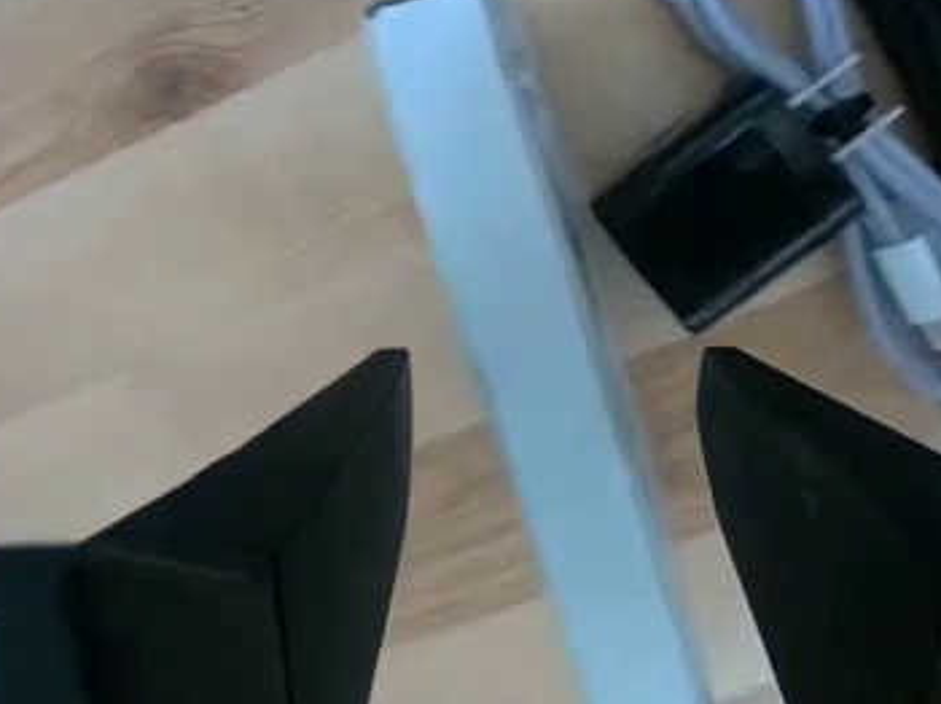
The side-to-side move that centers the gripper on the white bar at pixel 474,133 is 1.1 centimeters to the left.
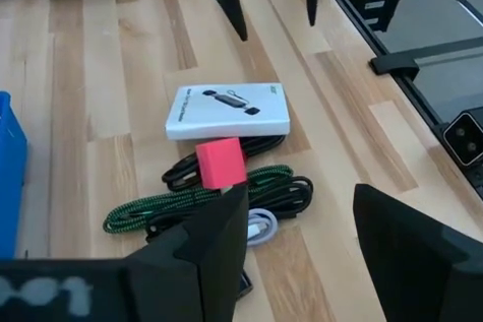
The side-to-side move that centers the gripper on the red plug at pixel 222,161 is 5.5 centimeters to the left.
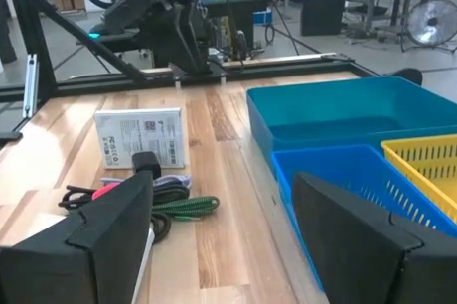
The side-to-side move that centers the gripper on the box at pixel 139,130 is 8.5 centimeters to the left.
